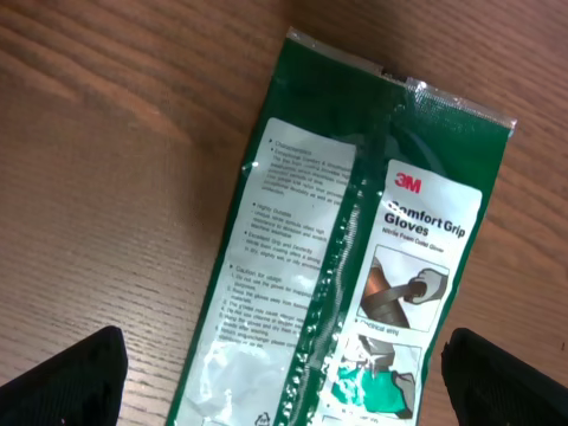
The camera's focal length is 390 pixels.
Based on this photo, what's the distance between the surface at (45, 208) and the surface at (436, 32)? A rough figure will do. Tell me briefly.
Just about 238 mm.

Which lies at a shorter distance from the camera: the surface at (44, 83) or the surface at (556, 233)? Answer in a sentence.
It's the surface at (44, 83).

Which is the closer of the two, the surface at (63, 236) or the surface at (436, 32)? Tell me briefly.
Going with the surface at (63, 236).

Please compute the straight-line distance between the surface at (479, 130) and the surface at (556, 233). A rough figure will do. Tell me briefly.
~87 mm

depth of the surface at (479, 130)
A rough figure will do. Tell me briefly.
Estimated at 220 mm.

